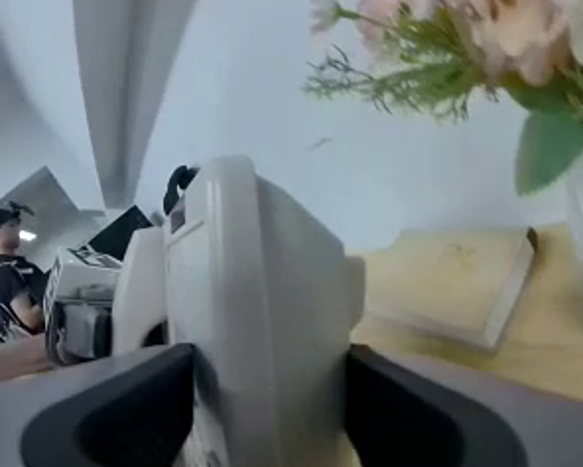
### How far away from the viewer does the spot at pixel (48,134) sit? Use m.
2.036 metres

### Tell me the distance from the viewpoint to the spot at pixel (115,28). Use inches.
21.5 inches

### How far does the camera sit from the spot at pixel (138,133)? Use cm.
105.3 centimetres

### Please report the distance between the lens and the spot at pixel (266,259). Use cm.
8.0 centimetres

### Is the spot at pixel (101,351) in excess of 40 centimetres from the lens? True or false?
false

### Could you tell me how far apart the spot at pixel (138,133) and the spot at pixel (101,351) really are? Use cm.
111.7 centimetres

